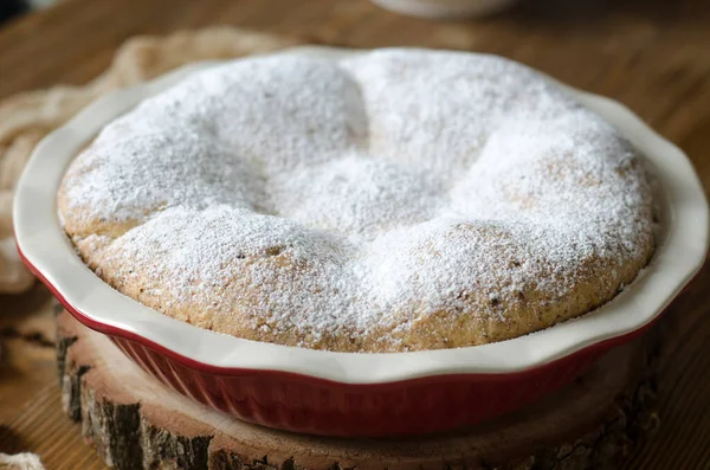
the round cake near [361, 200] camera distance (m)	0.529
the round cake near [361, 200] tip-to-tip length (m)	0.235
